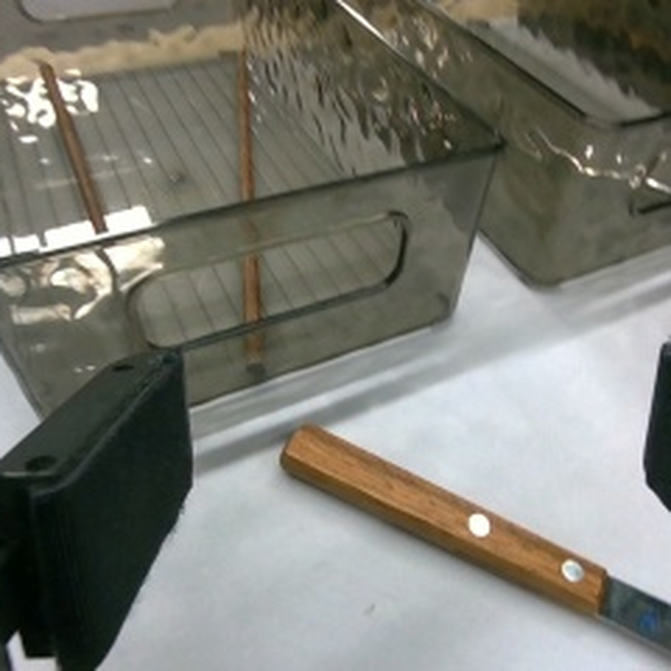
<question>gripper aperture needed for the knife handle?
A: 15 millimeters
B: 29 millimeters</question>
<answer>A</answer>
<question>What's the span of the knife handle along its longest direction?
A: 54 millimeters
B: 97 millimeters</question>
<answer>B</answer>
